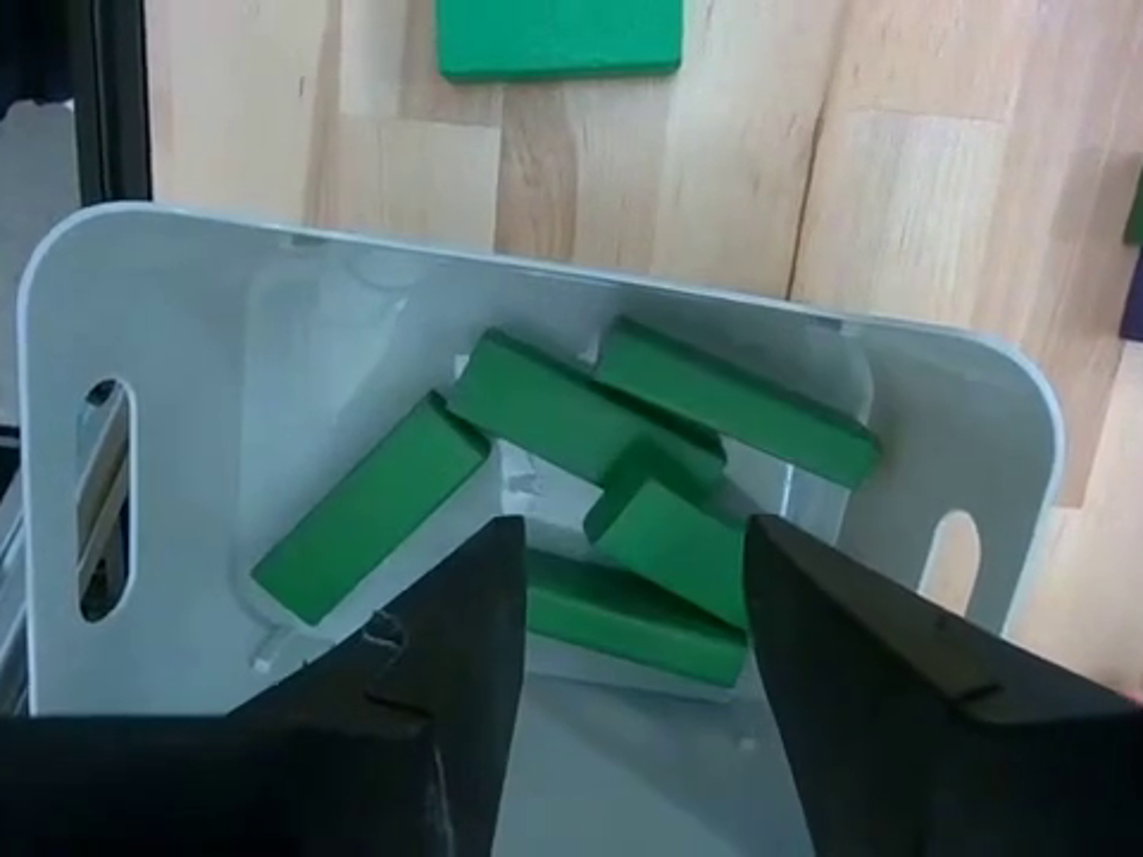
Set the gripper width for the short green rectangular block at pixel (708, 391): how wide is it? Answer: 17 millimetres
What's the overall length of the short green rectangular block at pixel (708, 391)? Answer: 79 millimetres
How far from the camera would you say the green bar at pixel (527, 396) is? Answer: 206 millimetres
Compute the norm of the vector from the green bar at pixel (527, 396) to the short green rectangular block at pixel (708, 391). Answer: 47 millimetres
